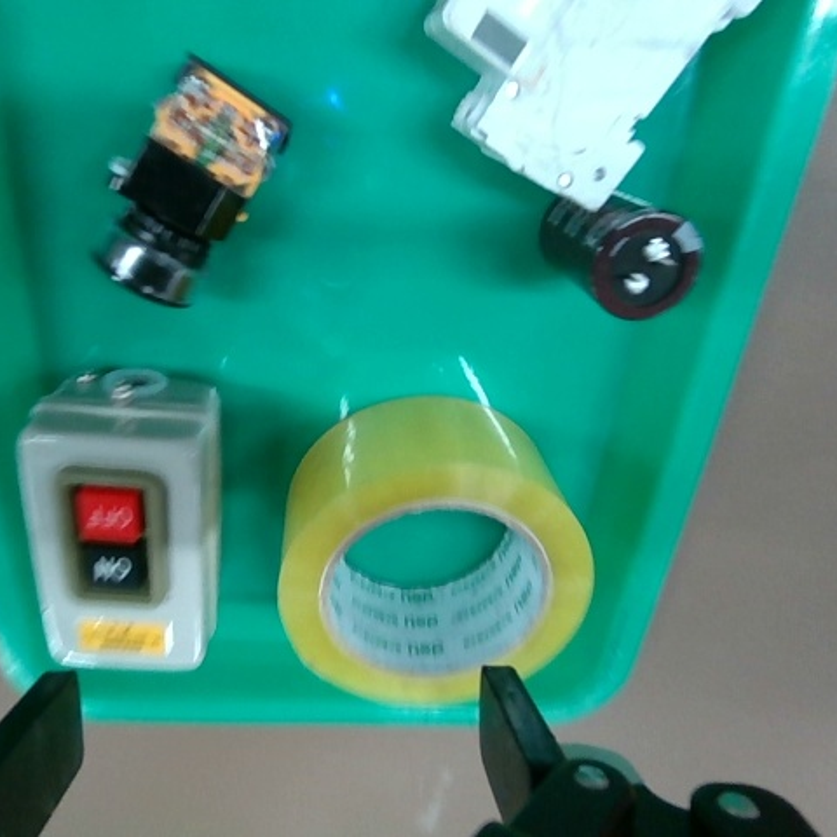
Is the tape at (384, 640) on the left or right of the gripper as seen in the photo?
Right.

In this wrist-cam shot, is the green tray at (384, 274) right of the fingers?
Yes.

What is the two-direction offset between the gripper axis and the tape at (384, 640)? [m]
Right 0.033 meters, down 0.032 meters.

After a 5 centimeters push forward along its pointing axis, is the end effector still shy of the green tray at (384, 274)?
Yes.

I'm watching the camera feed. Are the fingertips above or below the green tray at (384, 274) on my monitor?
Below.

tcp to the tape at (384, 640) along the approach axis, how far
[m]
About 0.101 meters.

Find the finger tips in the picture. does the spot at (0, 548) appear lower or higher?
Higher.

